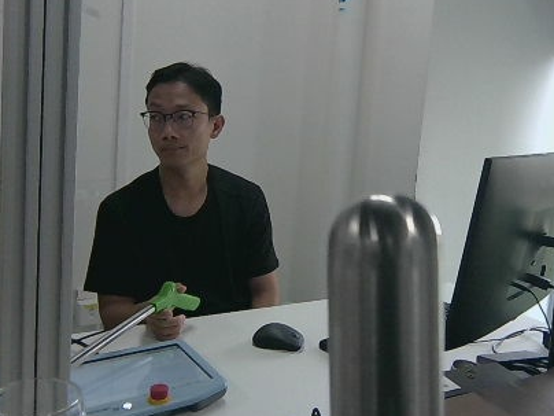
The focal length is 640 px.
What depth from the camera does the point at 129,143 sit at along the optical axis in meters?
2.580

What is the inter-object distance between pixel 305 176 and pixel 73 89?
2.329m

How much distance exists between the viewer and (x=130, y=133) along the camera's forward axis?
257.7cm

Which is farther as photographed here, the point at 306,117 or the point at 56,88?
the point at 306,117

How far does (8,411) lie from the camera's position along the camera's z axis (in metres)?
0.486

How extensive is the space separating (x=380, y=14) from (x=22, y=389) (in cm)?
228.9

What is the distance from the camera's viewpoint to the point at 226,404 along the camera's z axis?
109.9 cm

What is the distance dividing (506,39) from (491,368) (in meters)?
1.787

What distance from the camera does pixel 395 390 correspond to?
0.348 ft

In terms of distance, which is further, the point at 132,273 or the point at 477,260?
the point at 132,273

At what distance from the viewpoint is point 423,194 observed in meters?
2.432

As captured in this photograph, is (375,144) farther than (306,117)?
No

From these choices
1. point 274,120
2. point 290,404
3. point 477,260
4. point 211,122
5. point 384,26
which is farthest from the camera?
point 274,120

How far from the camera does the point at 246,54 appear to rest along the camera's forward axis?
2.717 metres

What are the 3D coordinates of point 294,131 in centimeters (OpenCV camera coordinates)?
(7.8, -34.8, 288.1)

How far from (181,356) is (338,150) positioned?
5.230ft

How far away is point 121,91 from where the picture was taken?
8.300ft

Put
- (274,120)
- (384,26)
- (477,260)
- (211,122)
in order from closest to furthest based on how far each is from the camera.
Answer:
(477,260), (211,122), (384,26), (274,120)

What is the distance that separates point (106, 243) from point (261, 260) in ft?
1.303

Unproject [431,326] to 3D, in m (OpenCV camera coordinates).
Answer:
(0.026, 0.020, 0.109)

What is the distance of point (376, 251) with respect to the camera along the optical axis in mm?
107

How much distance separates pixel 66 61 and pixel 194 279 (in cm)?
112.7

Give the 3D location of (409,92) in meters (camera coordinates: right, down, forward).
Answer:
(0.510, -0.445, 2.410)
